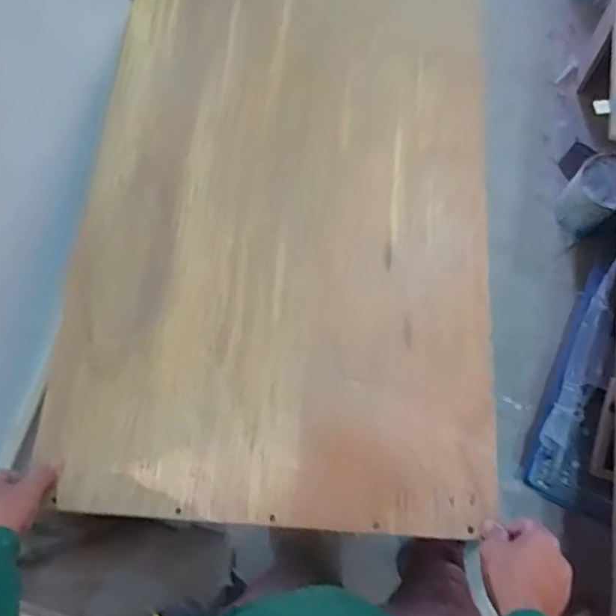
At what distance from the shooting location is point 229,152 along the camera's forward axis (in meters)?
0.793

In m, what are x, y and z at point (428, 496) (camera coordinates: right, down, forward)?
(0.151, 0.229, 0.666)

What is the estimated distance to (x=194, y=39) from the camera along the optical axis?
0.859 m

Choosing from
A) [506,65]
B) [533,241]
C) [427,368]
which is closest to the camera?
[427,368]

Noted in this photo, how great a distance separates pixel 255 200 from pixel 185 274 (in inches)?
5.83

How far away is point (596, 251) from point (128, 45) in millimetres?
1185

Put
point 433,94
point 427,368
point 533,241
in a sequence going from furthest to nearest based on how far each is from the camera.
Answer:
point 533,241 > point 433,94 > point 427,368

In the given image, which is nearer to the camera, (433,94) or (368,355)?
(368,355)

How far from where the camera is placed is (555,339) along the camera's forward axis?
1.406 m

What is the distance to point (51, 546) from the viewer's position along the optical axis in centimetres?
91.7

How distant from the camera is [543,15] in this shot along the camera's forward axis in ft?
5.729

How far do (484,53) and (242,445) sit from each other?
1786 mm

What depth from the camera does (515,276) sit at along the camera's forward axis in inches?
58.03

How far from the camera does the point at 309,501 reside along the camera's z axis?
68.8 centimetres

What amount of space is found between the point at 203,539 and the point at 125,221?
0.924 metres

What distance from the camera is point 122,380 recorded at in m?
0.734

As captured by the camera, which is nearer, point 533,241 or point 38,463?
point 38,463

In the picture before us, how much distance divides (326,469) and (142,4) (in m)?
0.831

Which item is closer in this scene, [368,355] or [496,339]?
[368,355]

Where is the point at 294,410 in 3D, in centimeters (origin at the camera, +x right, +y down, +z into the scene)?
(-1.5, 13.1, 71.2)

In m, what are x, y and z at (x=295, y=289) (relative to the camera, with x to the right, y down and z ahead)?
(-0.015, -0.029, 0.744)

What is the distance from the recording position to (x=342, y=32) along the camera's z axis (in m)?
0.849

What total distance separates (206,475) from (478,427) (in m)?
0.350
